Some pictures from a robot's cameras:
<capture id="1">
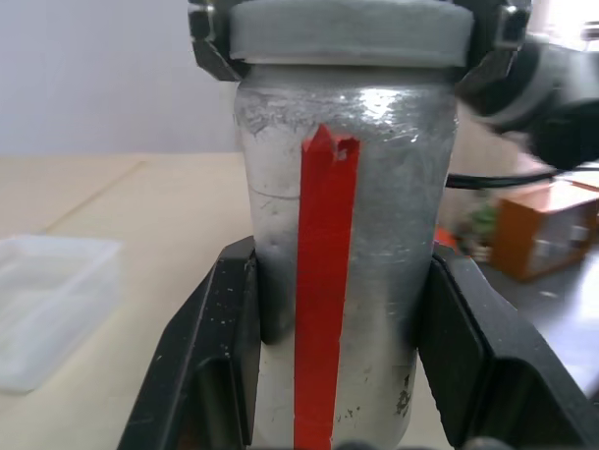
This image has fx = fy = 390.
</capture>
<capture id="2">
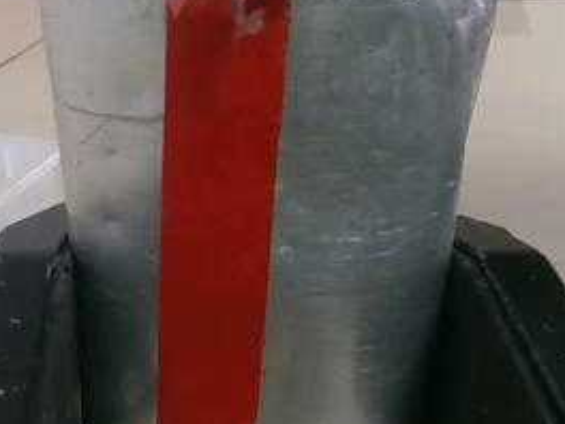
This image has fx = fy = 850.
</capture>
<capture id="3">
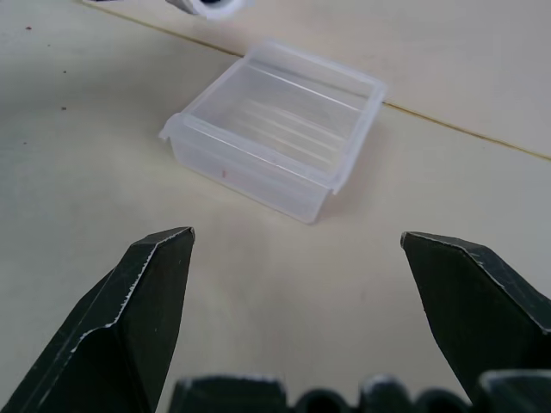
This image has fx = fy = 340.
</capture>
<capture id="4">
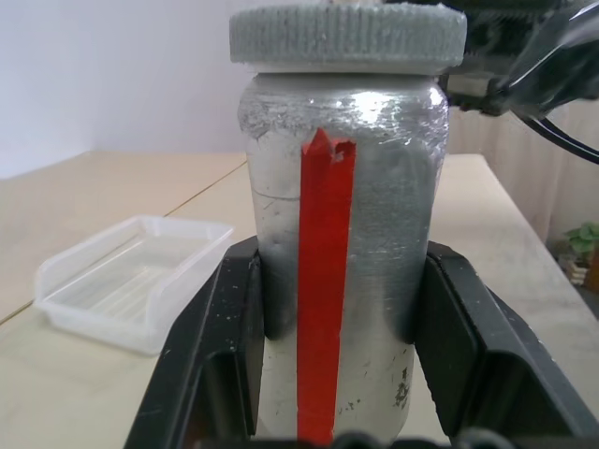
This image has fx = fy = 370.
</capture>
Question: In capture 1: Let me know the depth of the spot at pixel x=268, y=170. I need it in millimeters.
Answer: 71 millimetres.

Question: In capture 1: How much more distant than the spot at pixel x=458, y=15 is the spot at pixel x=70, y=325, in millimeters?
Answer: 168 millimetres.

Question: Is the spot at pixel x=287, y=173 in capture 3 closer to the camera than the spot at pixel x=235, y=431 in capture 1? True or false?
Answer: False.

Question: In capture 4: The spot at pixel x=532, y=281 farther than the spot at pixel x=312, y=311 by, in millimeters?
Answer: 193 millimetres.

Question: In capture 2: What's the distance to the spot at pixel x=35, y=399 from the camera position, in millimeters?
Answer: 64 millimetres.

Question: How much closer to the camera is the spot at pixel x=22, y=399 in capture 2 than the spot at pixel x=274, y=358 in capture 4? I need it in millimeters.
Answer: 27 millimetres.

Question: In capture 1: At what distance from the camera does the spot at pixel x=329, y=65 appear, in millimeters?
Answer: 63 millimetres.

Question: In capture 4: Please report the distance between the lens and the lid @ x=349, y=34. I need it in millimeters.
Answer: 59 millimetres.

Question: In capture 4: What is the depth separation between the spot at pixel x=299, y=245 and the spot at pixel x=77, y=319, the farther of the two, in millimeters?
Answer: 167 millimetres.

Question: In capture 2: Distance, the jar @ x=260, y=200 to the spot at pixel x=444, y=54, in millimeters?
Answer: 19 millimetres.

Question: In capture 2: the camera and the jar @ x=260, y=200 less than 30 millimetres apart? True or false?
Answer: False.

